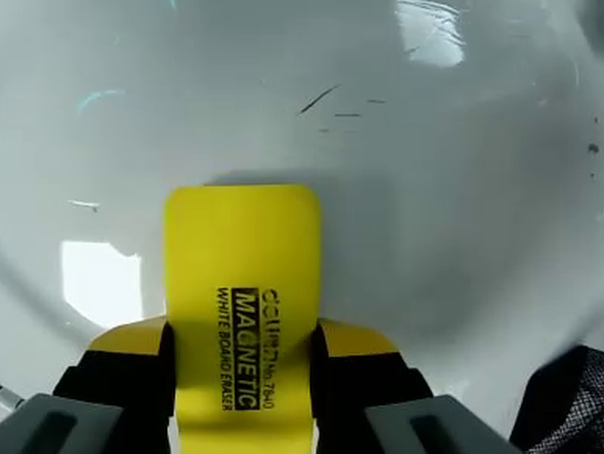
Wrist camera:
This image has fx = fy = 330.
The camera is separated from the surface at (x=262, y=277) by 0.094 meters.
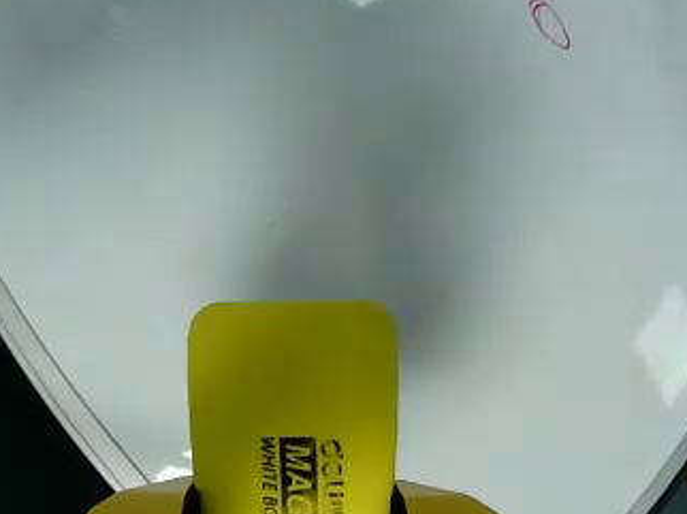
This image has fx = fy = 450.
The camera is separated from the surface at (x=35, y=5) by 0.201 meters.
